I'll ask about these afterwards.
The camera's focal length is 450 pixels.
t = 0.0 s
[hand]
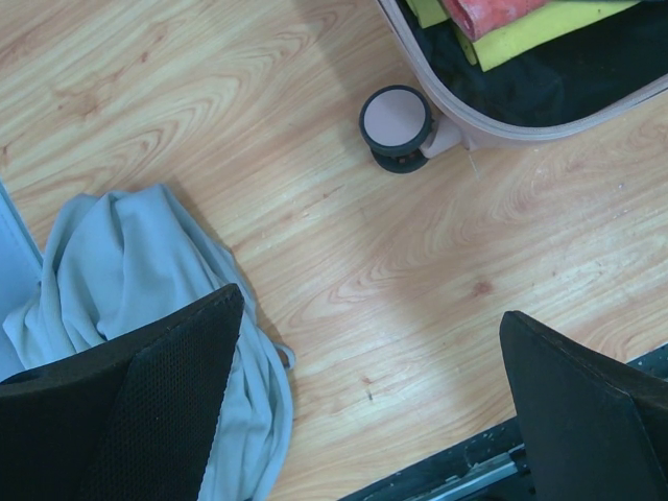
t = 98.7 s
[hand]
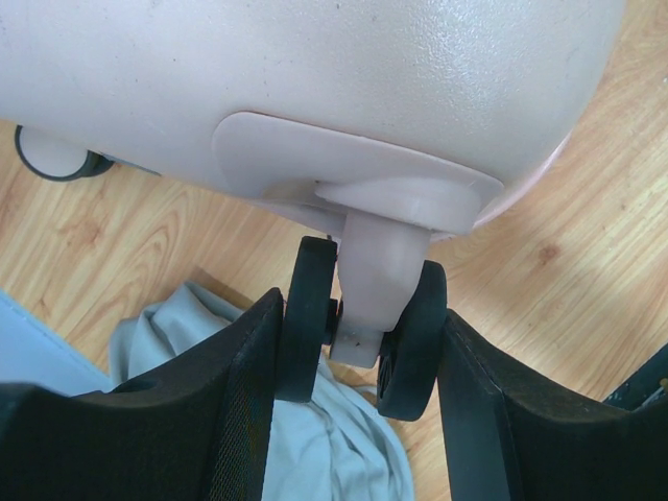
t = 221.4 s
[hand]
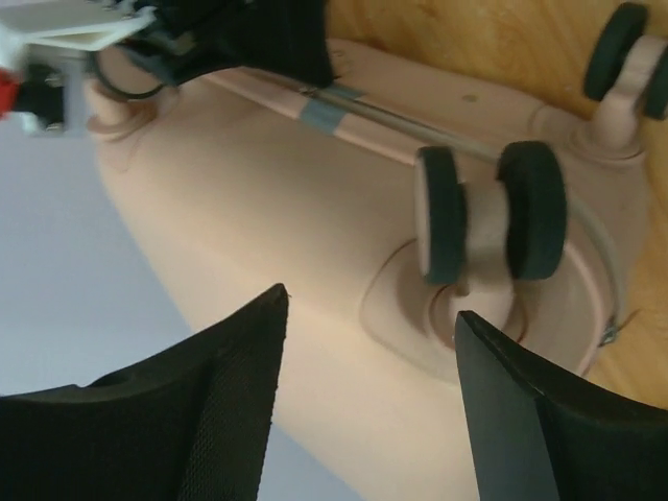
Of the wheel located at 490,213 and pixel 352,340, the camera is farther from pixel 352,340.
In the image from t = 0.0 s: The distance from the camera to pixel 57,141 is 43.2 cm.
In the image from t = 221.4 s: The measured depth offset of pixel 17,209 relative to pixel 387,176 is 39.6 cm.
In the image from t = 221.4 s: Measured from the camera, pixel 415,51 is 37.9 cm away.
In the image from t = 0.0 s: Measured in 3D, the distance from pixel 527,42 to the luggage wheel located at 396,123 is 11.0 cm.
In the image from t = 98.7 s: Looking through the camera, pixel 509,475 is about 7.0 cm away.
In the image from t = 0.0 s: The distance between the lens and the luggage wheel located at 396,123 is 33.2 cm.
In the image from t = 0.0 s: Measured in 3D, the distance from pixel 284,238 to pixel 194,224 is 7.6 cm.
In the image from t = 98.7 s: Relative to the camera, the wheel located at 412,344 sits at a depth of 12.2 cm.
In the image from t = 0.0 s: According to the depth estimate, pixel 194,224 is 39.4 cm from the camera.
